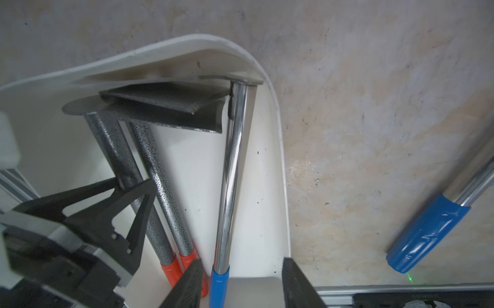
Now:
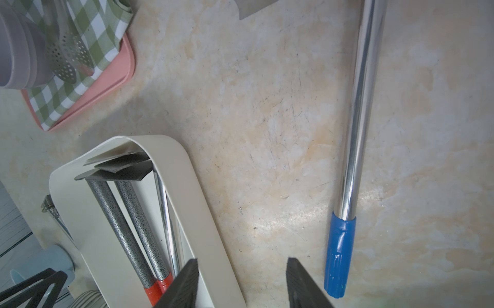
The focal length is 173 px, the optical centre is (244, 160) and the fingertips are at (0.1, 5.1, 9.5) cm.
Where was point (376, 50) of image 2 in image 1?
out of view
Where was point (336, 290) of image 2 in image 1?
[407, 267]
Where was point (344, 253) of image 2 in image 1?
[439, 237]
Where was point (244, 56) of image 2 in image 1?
out of view
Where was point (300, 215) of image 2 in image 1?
[391, 193]
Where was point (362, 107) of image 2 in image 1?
out of view
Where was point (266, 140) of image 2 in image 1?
[396, 96]
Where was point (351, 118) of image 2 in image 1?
out of view
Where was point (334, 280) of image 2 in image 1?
[409, 259]
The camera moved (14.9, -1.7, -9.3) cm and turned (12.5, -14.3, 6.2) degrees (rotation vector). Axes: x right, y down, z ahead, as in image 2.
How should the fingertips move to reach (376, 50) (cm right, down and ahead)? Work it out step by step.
In image 1: out of view, so can't triangulate
Depth by eye ~ 15.4 cm
Right of the camera ~ 11.8 cm
Down from the camera ~ -9.2 cm
From the fingertips = (right, down, depth) - fingertips = (11.8, -9.2, 15.4) - (0.1, 5.1, 9.5) = (11.7, -14.3, 5.9) cm
Between the fingers? no
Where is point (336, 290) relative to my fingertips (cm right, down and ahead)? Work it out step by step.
In image 1: (407, 267)
Lens distortion: small
With the camera's turn undone = (407, 267) rotated by (-12.5, 14.3, -6.2) degrees = (602, 360)
Disparity in x = 602 - 336 = 266 px
Pixels from centre = 602 - 244 = 358 px
Depth = (focal length * move right - pixels from centre * move ahead) / disparity = (173 * 14.9 - 358 * (-9.3)) / 266 = (2577.7 - (-3329.4)) / 266 = 5907.1 / 266 = 22.2 cm
Right of the camera ~ 11.9 cm
Down from the camera ~ 15.5 cm
From the fingertips = (right, down, depth) - fingertips = (11.9, 15.5, 22.2) - (0.1, 5.1, 9.5) = (11.8, 10.4, 12.7) cm
Between the fingers? no
